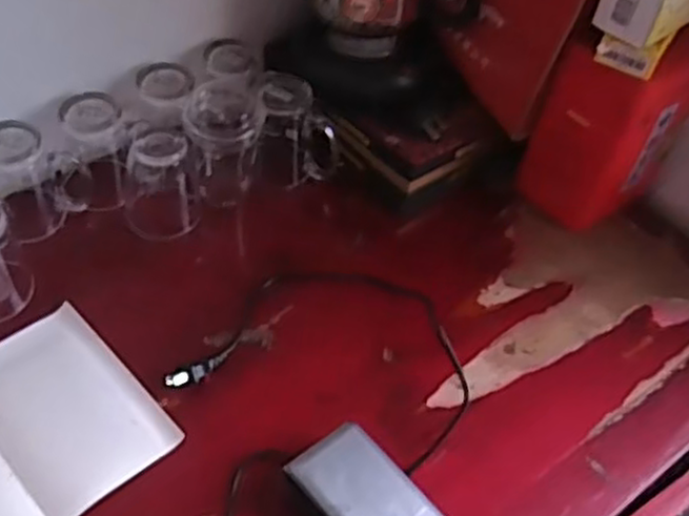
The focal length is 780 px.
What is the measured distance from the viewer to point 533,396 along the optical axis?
2.318 feet

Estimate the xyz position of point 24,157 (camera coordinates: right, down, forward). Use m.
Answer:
(-0.304, -0.096, 0.710)

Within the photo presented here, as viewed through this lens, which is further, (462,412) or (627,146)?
(627,146)

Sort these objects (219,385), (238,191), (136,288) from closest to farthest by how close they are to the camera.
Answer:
1. (219,385)
2. (136,288)
3. (238,191)

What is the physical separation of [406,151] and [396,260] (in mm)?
122

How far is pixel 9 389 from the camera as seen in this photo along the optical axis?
0.643 meters

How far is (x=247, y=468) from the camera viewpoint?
0.613m

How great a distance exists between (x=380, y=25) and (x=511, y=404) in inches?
15.32

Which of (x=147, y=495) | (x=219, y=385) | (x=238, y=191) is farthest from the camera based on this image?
(x=238, y=191)

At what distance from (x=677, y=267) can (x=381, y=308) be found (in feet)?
0.998

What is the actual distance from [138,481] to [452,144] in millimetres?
449

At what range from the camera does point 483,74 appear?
83.1cm

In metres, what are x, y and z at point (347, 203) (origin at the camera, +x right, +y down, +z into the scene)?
(0.003, -0.061, 0.873)

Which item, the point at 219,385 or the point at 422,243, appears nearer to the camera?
the point at 219,385

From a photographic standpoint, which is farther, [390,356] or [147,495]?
[390,356]

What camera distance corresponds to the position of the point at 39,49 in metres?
0.724

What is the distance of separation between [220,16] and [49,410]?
17.19 inches

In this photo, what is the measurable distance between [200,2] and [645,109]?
17.43 inches

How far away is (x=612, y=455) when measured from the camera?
68.0 cm

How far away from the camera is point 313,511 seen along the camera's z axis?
583 millimetres

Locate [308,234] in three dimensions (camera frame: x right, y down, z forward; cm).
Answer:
(-4.0, -2.6, 85.5)

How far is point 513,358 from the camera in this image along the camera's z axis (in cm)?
73.1

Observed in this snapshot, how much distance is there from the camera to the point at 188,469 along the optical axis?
0.622 m
